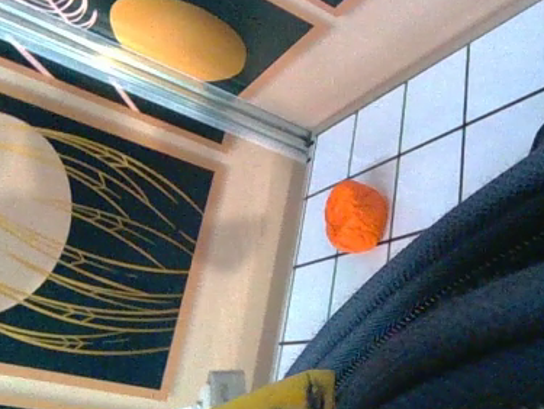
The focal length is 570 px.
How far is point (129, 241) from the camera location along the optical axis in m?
0.769

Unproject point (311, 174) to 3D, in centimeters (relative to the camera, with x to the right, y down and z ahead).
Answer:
(5.7, -4.2, 81.2)

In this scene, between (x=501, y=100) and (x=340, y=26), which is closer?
(x=501, y=100)

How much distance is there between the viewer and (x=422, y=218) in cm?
55.7

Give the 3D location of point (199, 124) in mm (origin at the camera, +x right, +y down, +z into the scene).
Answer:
(-104, -118, 853)

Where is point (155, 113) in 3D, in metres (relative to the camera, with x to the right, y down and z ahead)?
(-0.161, -0.128, 0.824)

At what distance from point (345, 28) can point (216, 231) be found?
13.30 inches

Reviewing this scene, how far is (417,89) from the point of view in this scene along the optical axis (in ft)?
2.096

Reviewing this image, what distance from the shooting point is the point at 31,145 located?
738mm

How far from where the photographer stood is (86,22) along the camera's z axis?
749 mm

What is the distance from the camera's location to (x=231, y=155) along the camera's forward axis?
86.6cm

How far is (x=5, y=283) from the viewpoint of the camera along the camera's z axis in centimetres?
69.3

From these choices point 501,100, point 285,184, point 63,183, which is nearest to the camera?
point 501,100

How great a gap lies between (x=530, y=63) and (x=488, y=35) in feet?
0.258

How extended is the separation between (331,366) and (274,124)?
2.670 ft

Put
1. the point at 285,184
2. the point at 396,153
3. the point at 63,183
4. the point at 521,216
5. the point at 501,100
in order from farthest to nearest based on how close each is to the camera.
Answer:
the point at 285,184
the point at 63,183
the point at 396,153
the point at 501,100
the point at 521,216

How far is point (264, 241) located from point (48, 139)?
31.9 centimetres

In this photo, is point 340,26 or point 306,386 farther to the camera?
point 340,26

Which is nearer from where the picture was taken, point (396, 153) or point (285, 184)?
point (396, 153)

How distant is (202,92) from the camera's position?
2.740ft

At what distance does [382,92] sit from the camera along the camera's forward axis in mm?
711

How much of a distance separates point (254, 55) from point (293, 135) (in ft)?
0.605

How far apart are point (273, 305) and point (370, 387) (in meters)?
0.728
